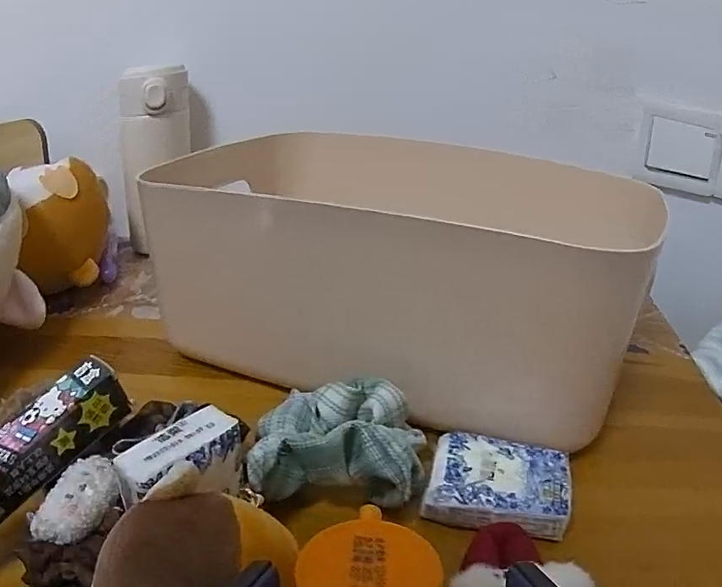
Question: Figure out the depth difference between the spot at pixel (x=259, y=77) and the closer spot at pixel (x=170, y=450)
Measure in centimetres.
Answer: Relative to the camera, the spot at pixel (x=259, y=77) is deeper than the spot at pixel (x=170, y=450) by 37.9 centimetres.

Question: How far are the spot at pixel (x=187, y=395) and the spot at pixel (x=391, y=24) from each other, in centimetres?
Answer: The estimated distance from the spot at pixel (x=391, y=24) to the spot at pixel (x=187, y=395) is 39.0 centimetres.

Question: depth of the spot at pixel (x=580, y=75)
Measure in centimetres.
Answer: Seen from the camera, the spot at pixel (x=580, y=75) lies at a depth of 55.5 centimetres.

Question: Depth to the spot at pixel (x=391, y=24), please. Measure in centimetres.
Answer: From the viewpoint of this photo, the spot at pixel (x=391, y=24) is 55.9 centimetres away.

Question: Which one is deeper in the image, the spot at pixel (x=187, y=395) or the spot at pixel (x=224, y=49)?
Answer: Of the spot at pixel (x=224, y=49) and the spot at pixel (x=187, y=395), the one with the larger depth is the spot at pixel (x=224, y=49).

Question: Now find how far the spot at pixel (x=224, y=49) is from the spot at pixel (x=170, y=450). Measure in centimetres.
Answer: Between the spot at pixel (x=170, y=450) and the spot at pixel (x=224, y=49), the distance is 47.9 centimetres.

